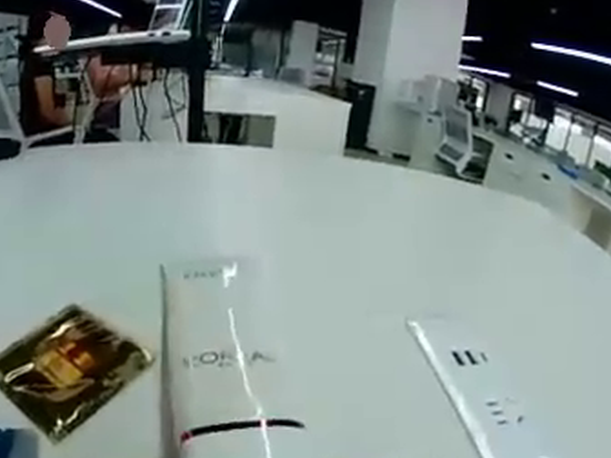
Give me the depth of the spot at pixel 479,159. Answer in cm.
It's roughly 290.5 centimeters from the lens.
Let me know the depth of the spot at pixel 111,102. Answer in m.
1.864 meters from the camera.
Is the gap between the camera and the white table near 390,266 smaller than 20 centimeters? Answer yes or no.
No
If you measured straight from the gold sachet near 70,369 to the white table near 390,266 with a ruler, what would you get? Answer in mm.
I'd say 232 millimeters.
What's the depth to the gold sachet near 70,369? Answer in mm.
Estimated at 137 millimeters.
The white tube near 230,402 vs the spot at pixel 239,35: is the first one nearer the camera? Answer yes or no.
Yes
